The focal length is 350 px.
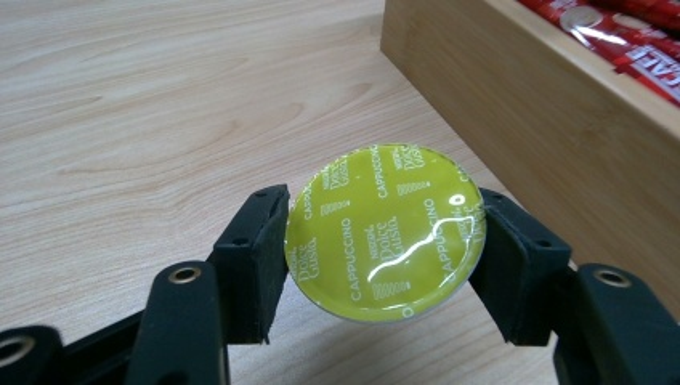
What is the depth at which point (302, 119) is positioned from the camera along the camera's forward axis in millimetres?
219

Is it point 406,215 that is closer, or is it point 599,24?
point 406,215

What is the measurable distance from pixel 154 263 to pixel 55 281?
1.68 inches

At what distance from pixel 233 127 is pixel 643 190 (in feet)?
0.657

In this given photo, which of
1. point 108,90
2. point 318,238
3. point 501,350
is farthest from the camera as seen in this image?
point 108,90

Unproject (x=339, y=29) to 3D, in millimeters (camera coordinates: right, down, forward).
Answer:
(-1, -131, 279)

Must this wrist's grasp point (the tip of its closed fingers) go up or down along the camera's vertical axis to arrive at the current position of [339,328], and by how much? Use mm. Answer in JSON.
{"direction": "down", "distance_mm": 50}

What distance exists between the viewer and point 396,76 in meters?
0.246

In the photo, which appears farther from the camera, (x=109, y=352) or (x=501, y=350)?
(x=501, y=350)

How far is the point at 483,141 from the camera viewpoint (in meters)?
0.195

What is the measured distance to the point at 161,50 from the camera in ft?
0.843

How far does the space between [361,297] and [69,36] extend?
320mm

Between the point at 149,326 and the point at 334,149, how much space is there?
16.0cm

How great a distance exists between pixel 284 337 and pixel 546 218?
137mm

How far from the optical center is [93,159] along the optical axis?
196 mm

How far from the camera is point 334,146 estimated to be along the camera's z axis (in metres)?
0.206

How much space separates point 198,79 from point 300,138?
0.092 meters

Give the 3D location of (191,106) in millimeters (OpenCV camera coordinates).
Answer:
(-95, -55, 222)

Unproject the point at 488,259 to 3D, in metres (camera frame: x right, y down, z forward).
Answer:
(0.035, 0.016, 0.081)

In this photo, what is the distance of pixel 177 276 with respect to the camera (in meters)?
0.067

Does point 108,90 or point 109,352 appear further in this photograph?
point 108,90

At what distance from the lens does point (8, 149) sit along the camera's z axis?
198mm

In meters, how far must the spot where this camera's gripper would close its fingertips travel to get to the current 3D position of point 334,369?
0.069

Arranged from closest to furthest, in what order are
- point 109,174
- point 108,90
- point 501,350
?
point 501,350, point 109,174, point 108,90

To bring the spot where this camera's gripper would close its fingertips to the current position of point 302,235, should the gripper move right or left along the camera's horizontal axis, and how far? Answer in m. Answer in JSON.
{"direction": "left", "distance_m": 0.018}

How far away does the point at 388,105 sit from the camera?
0.228m

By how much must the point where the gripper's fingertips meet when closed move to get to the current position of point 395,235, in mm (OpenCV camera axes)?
(2, 2, -38)
